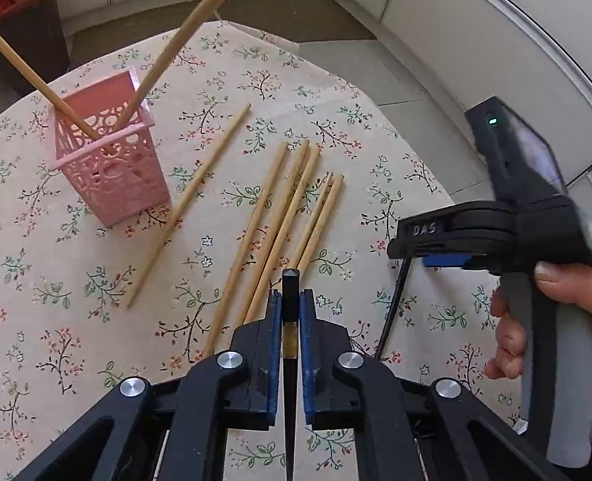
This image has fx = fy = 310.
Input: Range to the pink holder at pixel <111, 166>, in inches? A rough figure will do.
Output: Approximately 7 inches.
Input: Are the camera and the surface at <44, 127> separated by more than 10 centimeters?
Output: Yes.
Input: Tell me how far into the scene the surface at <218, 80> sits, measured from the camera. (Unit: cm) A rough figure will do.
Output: Approximately 33 centimeters.
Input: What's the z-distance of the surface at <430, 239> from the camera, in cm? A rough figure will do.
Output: Approximately 17 centimeters.
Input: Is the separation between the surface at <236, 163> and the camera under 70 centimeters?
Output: Yes.
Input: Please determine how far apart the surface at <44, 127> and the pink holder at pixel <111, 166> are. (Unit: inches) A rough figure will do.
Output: Approximately 8 inches.
